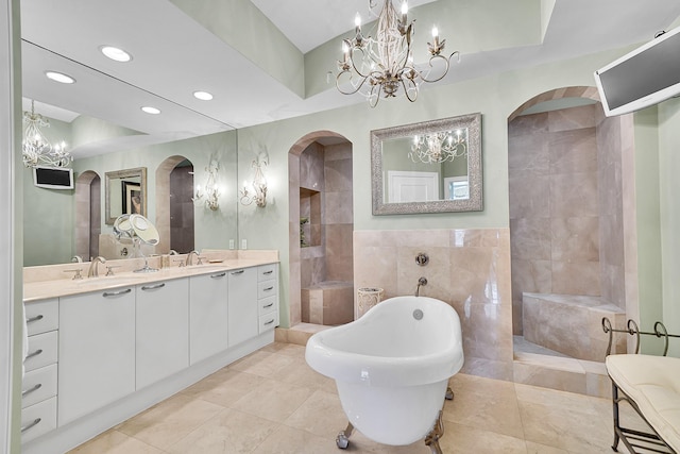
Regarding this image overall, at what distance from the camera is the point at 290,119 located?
10.5 feet

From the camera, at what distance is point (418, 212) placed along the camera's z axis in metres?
2.60

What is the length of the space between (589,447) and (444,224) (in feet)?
5.15

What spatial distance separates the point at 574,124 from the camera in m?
3.06

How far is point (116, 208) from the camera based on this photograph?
2.39m

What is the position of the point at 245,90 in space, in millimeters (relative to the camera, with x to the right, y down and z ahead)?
(-802, -1159, 2549)

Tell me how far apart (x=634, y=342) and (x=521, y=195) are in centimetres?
165

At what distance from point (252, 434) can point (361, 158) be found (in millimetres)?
2277

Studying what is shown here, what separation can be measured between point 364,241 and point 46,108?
2527 mm

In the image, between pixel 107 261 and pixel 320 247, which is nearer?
pixel 107 261

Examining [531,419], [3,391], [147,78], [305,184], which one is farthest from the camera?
[305,184]

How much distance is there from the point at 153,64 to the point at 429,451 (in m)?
2.94

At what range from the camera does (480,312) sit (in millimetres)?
2375

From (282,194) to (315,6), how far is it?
170 cm

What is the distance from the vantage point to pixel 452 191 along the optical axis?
250 cm

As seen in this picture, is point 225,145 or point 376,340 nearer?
point 376,340

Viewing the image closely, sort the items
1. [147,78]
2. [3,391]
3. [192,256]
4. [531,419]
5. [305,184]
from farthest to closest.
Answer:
[305,184], [192,256], [147,78], [531,419], [3,391]

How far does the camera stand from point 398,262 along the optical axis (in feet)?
8.76

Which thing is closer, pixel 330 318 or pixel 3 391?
pixel 3 391

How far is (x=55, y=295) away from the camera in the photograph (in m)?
1.51

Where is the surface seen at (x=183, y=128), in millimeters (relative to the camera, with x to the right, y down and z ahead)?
(-1597, -1007, 3047)

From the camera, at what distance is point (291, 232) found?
3223 millimetres

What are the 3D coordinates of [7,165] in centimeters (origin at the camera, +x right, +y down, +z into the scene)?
(-122, -23, 110)
